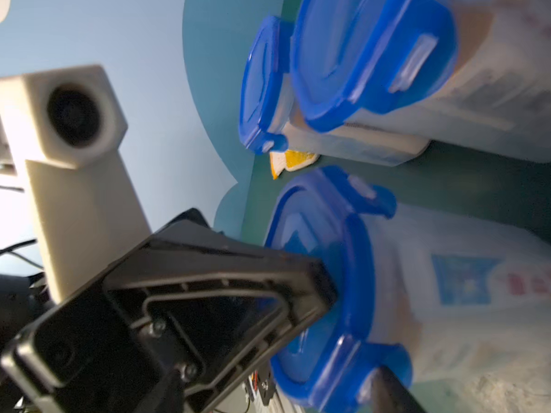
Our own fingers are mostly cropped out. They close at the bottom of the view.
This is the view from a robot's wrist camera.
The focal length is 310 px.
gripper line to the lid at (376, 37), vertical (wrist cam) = Up: 9.0 cm.
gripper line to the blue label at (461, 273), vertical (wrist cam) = Up: 1.4 cm.
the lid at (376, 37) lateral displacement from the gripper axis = Right: 3.1 cm.
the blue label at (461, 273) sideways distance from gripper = Right: 7.4 cm.
